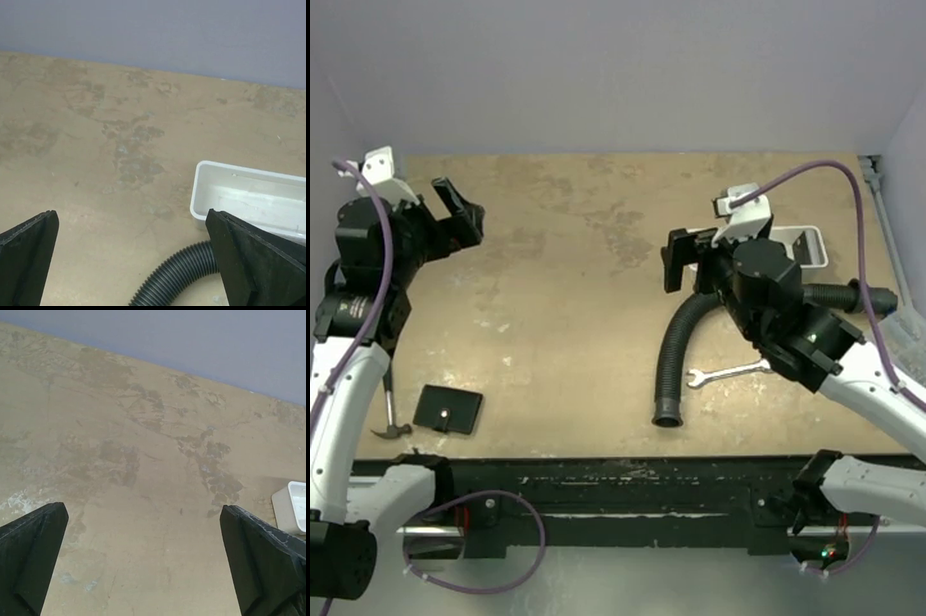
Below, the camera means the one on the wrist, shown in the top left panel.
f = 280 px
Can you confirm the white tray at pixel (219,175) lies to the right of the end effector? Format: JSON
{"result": true}
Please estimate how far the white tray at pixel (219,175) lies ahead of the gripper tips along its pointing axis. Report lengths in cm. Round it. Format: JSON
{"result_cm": 23}
